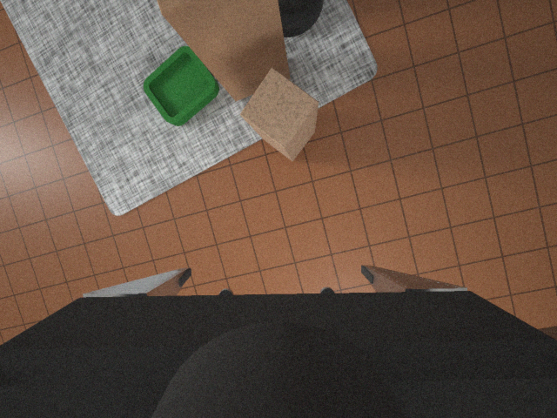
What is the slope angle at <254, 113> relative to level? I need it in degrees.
0
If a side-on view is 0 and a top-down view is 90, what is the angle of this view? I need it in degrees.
81
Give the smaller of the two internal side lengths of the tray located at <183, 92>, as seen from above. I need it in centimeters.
5.8
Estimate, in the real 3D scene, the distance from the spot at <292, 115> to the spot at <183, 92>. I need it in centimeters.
21.1
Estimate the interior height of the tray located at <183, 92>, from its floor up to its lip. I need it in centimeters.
0.8
